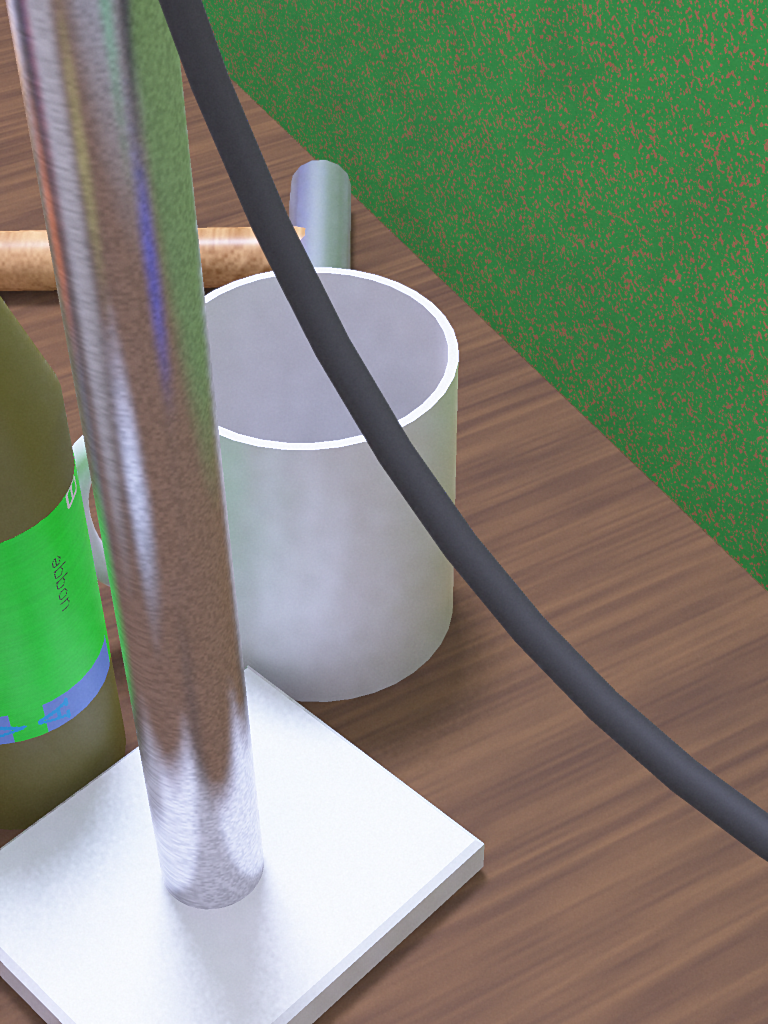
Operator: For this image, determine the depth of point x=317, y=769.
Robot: around 48.9 centimetres
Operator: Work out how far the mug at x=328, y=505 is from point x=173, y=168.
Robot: around 18.0 centimetres
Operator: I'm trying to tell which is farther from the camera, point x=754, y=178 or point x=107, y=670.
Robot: point x=754, y=178
